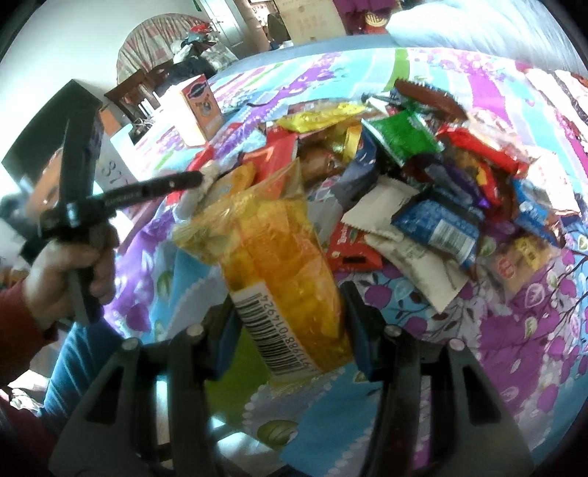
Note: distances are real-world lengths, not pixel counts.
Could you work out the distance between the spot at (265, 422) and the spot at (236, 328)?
101 mm
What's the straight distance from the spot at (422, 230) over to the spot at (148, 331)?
291 mm
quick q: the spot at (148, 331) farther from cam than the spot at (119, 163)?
no
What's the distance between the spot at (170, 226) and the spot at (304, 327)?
265 mm
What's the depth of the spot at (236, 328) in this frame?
91 mm
